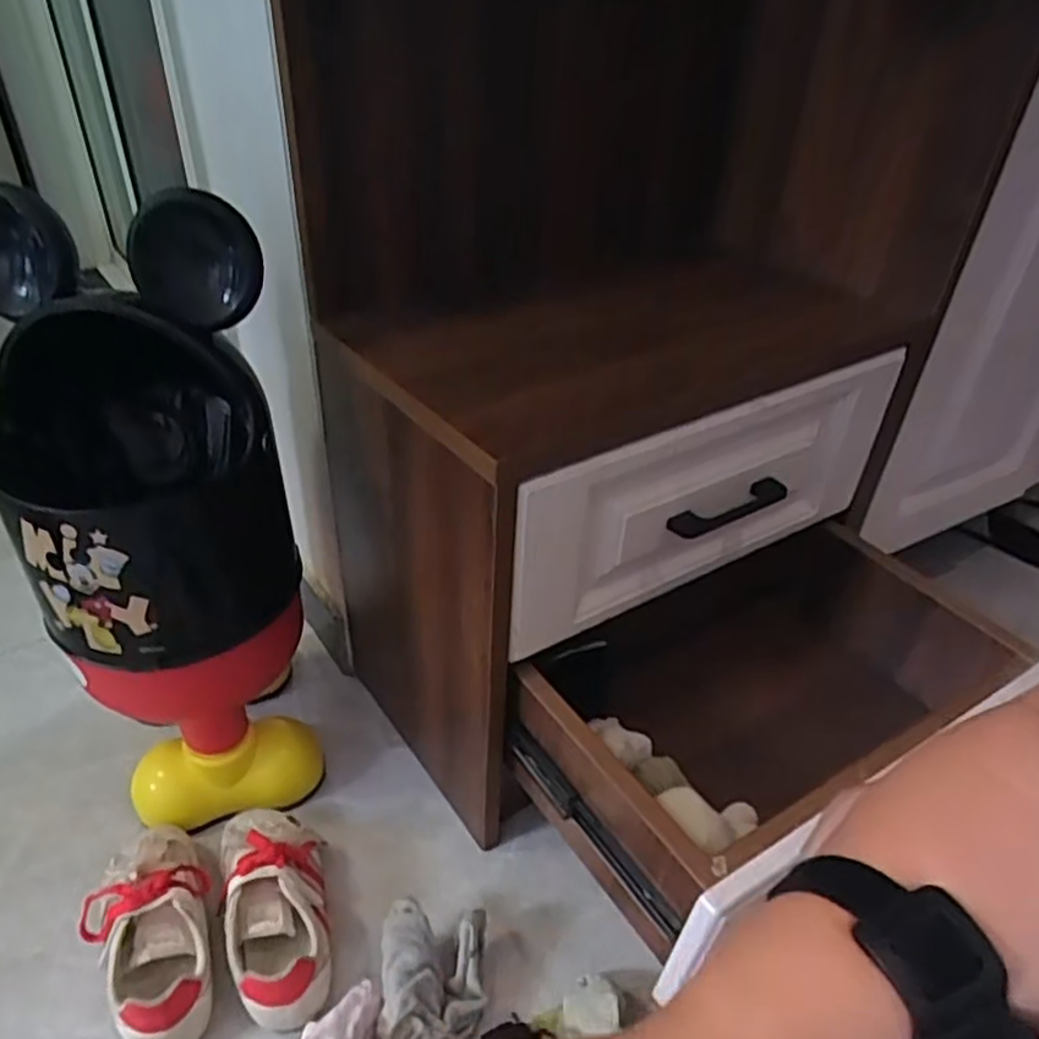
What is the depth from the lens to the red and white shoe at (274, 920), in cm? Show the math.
Edges: (267, 809), (285, 1032)
Real size across the view ≈ 20.0 cm
Size in the image = √((285 − 267)² + (1032 − 809)²) = 224 px
Focal length ≈ 780 px
Depth = focal length × real size / size in the image = 780 × 20.0 / 224 = 69.6 cm
